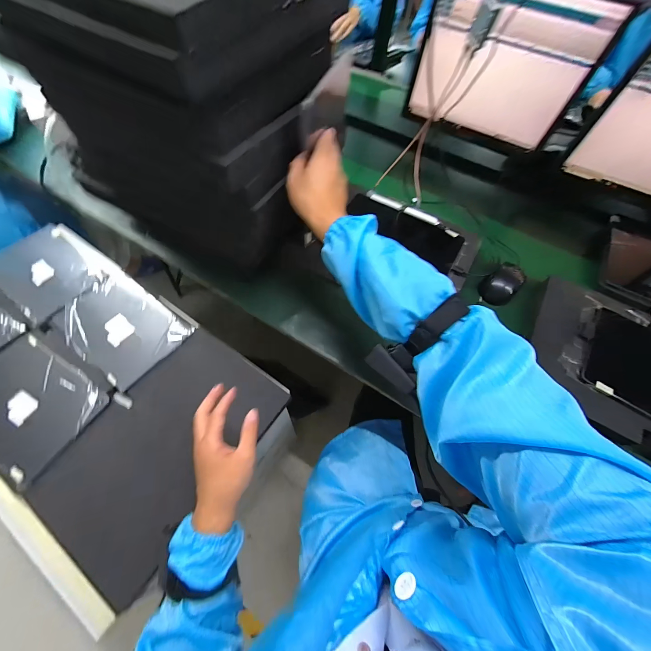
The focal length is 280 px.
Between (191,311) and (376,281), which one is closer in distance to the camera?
(376,281)

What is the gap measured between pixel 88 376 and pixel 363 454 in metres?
0.555

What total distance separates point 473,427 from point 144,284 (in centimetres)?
151.0

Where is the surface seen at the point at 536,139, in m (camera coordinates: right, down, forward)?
(0.498, -0.440, 0.667)

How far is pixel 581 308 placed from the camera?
0.521 metres

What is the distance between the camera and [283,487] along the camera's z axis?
104.3 centimetres

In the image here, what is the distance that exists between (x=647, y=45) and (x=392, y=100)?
0.711m

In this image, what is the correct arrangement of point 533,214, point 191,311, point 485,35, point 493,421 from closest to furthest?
point 493,421 → point 485,35 → point 533,214 → point 191,311

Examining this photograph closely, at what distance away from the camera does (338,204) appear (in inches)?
15.03

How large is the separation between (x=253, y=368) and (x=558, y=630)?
521mm

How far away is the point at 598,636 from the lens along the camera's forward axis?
0.491ft

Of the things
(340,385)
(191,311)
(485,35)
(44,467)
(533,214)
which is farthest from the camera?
(191,311)

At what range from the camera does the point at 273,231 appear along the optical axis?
50.9 centimetres

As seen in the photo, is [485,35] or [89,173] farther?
[89,173]

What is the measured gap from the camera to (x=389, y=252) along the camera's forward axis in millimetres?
341

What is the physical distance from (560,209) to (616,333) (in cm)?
32.0

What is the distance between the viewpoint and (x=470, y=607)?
0.632 ft

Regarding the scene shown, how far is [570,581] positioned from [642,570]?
0.037 meters

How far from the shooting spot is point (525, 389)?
0.804 ft

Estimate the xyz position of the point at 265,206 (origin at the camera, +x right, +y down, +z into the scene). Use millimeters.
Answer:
(-91, -180, 427)

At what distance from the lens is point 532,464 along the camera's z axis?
0.716 ft

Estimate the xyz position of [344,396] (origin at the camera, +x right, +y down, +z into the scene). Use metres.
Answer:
(0.077, 0.289, 1.158)

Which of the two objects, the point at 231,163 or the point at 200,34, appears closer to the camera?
the point at 200,34
